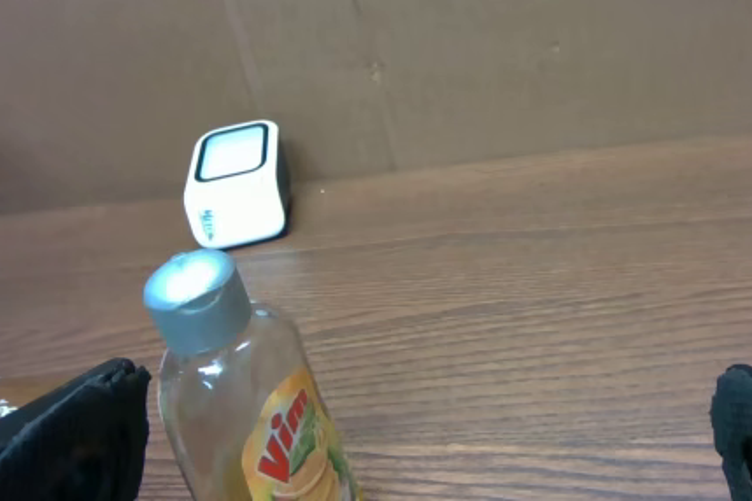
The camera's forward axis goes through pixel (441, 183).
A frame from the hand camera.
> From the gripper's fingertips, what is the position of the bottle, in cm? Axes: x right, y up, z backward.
(-7.0, -4.5, -10.4)
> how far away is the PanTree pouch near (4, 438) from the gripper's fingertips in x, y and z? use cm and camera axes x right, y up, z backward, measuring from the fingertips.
(-5.1, 0.5, 2.9)
